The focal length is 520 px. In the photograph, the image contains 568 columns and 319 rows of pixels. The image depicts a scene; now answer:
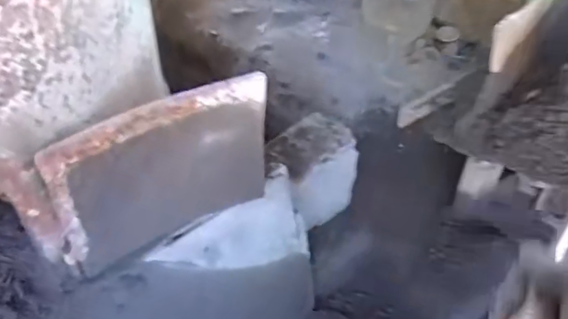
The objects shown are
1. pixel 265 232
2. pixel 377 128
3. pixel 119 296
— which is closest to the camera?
pixel 119 296

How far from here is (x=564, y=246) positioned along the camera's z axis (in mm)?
475

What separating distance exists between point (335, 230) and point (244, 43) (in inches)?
38.20

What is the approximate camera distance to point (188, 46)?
224.5 centimetres

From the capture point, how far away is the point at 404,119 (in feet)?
3.373

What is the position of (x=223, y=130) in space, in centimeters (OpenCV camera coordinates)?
(-11.2, -5.2, 96.0)

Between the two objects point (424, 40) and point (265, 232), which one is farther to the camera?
point (424, 40)

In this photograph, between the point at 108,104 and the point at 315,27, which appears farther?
the point at 315,27

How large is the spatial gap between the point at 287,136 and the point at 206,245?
1.681ft

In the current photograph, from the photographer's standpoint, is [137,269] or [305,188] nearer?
[137,269]

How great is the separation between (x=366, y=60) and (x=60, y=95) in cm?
154.5

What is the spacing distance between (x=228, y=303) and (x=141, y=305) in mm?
229

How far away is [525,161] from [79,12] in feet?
2.427

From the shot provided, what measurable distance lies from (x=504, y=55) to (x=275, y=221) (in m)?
0.626

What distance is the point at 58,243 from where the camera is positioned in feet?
2.923

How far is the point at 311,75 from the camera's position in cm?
206.9

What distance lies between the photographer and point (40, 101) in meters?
0.760

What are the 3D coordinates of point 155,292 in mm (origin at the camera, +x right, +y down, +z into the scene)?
(-266, 276, 1084)

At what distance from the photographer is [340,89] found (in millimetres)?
2034

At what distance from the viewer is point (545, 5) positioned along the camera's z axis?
93.4 cm

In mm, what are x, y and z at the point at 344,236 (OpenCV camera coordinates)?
(178, 227, 1543)

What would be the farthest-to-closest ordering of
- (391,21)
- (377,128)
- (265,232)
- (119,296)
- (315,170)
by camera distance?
(391,21), (377,128), (315,170), (265,232), (119,296)

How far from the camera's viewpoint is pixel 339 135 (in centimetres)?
147.1
